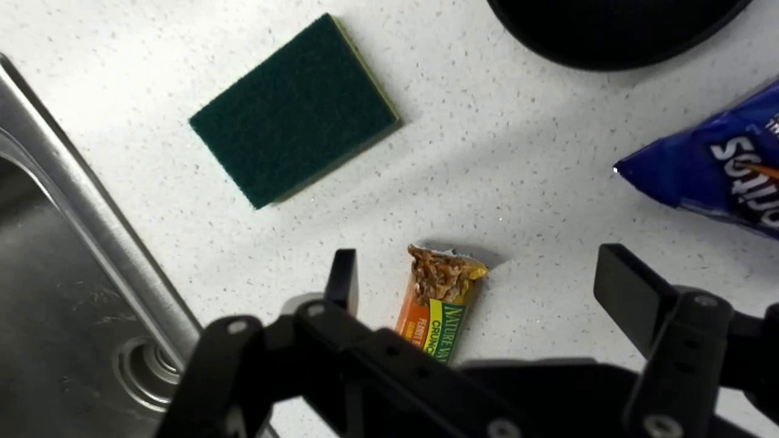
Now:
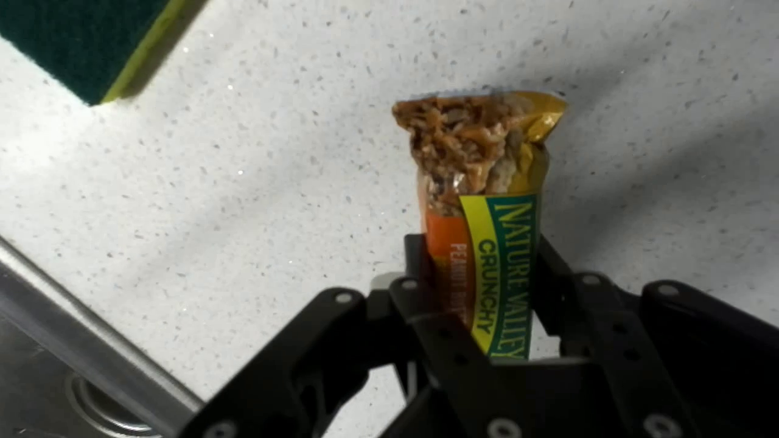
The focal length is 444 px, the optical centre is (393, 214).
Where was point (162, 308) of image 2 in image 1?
hidden
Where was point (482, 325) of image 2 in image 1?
hidden
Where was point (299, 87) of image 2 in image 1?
[385, 223]
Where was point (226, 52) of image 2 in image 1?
[346, 193]
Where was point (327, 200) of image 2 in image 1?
[382, 291]
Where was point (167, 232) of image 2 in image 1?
[270, 285]
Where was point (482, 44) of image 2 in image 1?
[505, 227]
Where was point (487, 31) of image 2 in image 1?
[510, 221]
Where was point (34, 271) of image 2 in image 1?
[169, 287]
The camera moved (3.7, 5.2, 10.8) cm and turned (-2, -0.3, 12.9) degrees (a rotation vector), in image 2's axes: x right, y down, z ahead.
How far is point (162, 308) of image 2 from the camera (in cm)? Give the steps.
Match in image 1: hidden, so can't triangulate
Depth by eye ≈ 24.5 cm
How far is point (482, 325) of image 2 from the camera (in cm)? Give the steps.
Match in image 1: hidden, so can't triangulate
Depth by eye ≈ 15.0 cm
